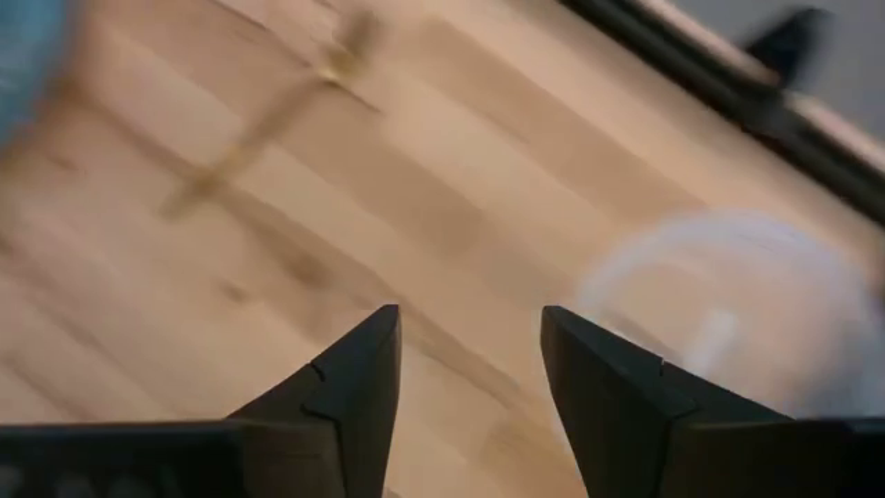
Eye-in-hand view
Query: What forward advance puts the fingertips level with the cup seen at (x=719, y=299)?
a. 32.1 centimetres
b. 7.7 centimetres
c. 3.8 centimetres
d. 15.7 centimetres
Result: d. 15.7 centimetres
Query: how far is the fork seen at (x=268, y=118) away from the gripper tips
a. 12.9 centimetres
b. 24.1 centimetres
Result: b. 24.1 centimetres
Query: How far is the cup seen at (x=719, y=299) displaced sideways from the gripper fingers?
a. left: 16.6 centimetres
b. right: 16.6 centimetres
Result: b. right: 16.6 centimetres
